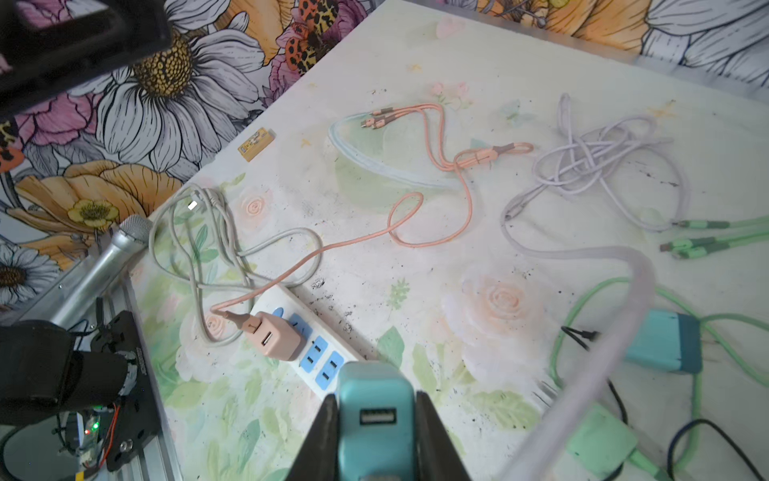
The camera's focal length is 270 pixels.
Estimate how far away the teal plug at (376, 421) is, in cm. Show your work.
Actual span ~ 2.2 cm
Edges: (339, 421), (414, 421)
Span in the image = 414 - 339 = 75 px
Distance from the camera = focal length * actual span / span in the image = 270 * 2.2 / 75 = 7.9 cm
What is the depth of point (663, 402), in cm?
21.2
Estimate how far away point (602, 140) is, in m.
0.308
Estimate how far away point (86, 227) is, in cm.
50.7
